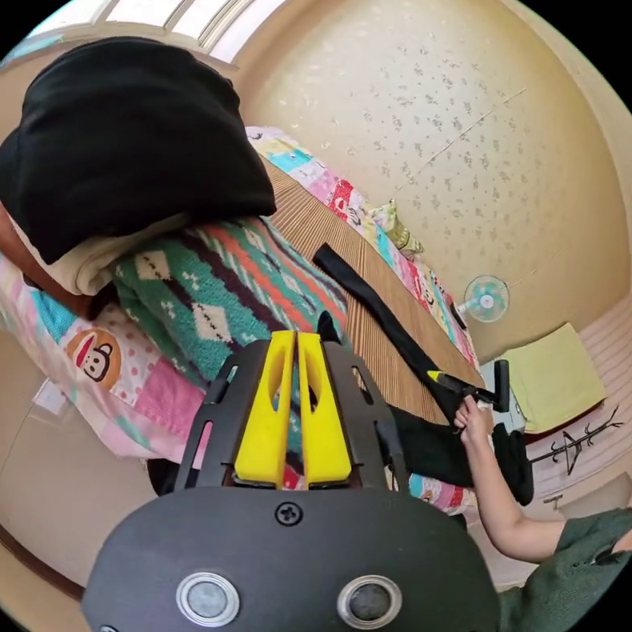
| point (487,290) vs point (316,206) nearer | point (316,206) |
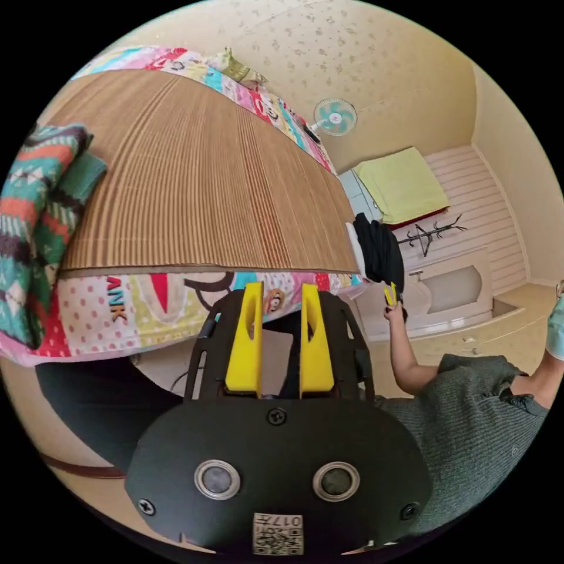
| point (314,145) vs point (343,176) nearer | point (314,145) |
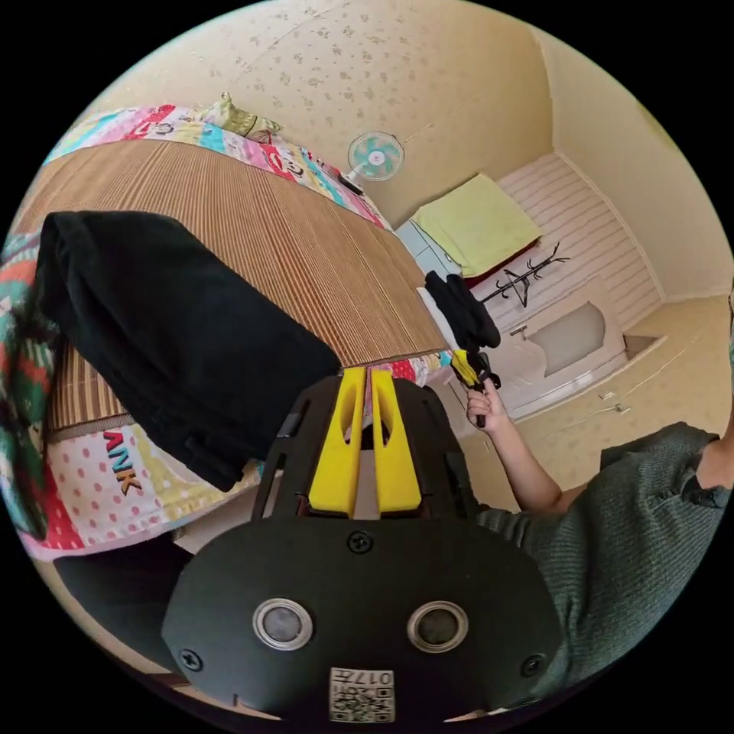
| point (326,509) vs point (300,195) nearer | point (326,509) |
